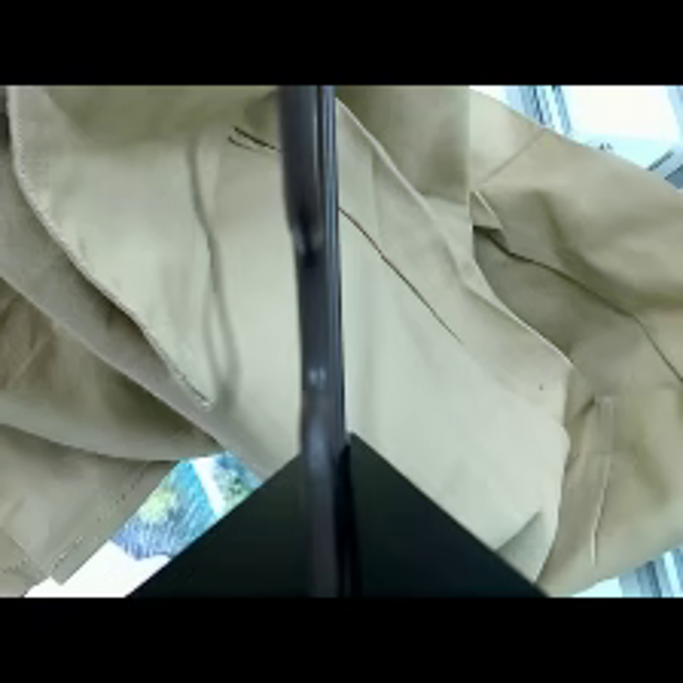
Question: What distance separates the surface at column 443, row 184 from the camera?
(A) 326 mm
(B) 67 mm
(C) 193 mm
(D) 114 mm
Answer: (A) 326 mm

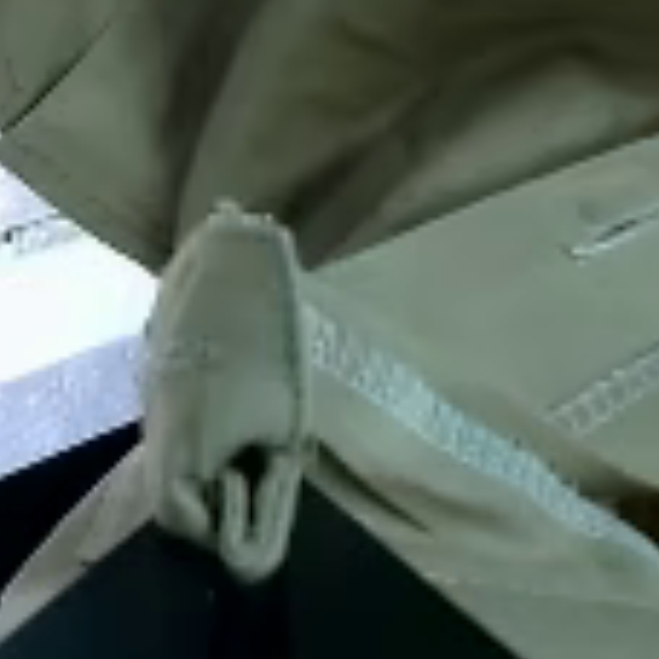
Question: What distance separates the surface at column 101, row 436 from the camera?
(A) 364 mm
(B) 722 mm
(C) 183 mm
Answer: (A) 364 mm

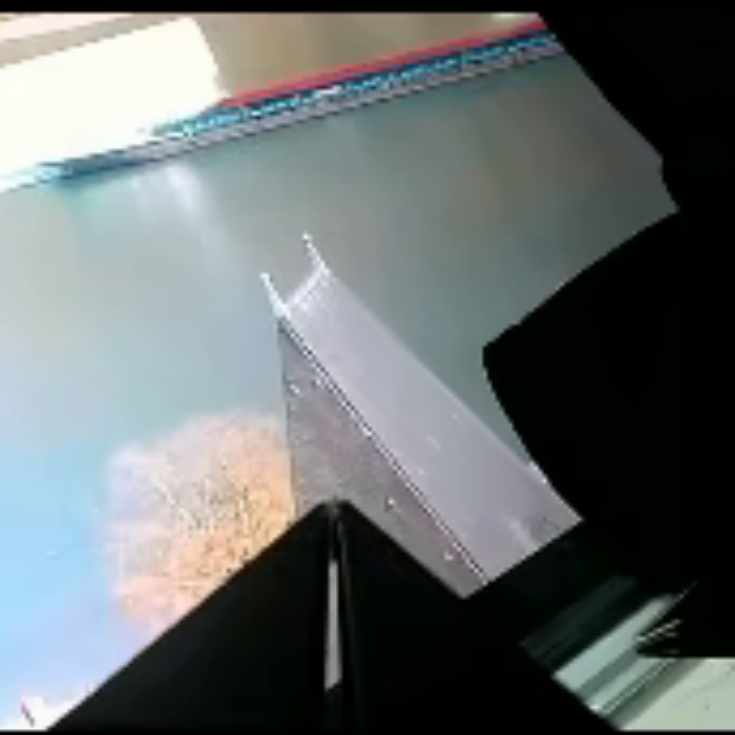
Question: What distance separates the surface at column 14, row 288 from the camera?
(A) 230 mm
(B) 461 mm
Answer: (B) 461 mm

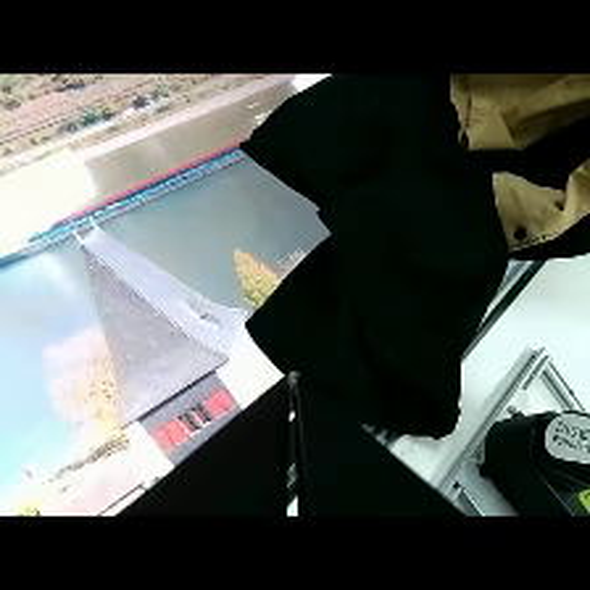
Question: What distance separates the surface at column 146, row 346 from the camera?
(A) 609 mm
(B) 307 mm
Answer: (A) 609 mm

